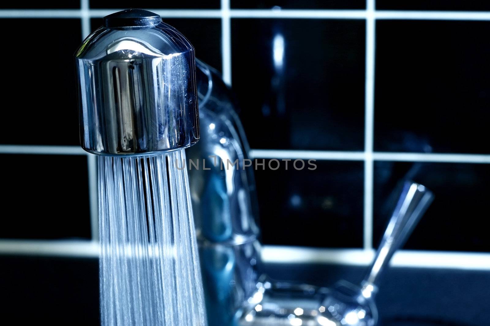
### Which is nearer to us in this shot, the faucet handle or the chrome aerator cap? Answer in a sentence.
Looking at the faucet handle and the chrome aerator cap, what sits nearer the lens is the chrome aerator cap.

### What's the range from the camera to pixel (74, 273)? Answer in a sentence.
Pixel (74, 273) appears at a camera distance of 20.6 in.

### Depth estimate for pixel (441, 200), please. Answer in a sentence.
Seen from the camera, pixel (441, 200) lies at a depth of 19.6 in.

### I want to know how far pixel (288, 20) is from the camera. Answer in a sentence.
The z-distance from the camera to pixel (288, 20) is 19.1 in.

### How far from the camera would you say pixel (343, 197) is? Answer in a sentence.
From the viewpoint of this photo, pixel (343, 197) is 19.9 in away.

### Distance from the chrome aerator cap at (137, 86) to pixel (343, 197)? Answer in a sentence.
Measured in 3D, the distance from pixel (343, 197) to the chrome aerator cap at (137, 86) is 7.6 in.

